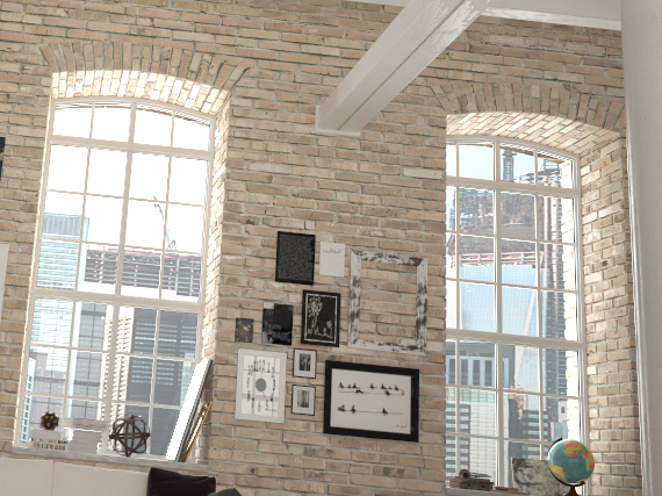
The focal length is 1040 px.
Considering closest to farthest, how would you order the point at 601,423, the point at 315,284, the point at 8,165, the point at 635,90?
the point at 635,90 → the point at 8,165 → the point at 315,284 → the point at 601,423

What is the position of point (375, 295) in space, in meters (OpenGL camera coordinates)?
(0.32, -0.36, -8.25)

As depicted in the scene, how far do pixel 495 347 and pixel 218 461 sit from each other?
8.87ft

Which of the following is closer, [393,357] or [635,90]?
[635,90]

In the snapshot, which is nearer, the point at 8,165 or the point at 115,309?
the point at 8,165

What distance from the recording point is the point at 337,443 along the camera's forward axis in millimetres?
7951

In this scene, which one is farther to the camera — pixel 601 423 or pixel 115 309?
pixel 601 423

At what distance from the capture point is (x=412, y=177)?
8528 millimetres

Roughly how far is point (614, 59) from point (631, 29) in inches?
225

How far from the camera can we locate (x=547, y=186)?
9.58m

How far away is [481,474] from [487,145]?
2.81m

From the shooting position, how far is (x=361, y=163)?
8.42 metres

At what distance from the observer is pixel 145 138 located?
8699mm

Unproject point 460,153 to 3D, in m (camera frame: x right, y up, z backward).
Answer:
(1.09, 0.83, -9.44)

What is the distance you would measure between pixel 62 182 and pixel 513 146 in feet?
13.0

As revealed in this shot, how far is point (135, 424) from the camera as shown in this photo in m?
8.24

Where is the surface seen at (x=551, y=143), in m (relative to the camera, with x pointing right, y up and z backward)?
(1.85, 0.92, -9.55)

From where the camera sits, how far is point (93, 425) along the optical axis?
7794 mm

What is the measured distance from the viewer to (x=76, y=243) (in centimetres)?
836

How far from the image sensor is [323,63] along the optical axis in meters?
8.50

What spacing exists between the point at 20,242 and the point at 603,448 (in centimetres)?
487

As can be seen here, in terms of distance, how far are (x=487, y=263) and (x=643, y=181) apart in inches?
227

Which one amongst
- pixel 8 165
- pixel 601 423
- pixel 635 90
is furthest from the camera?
pixel 601 423
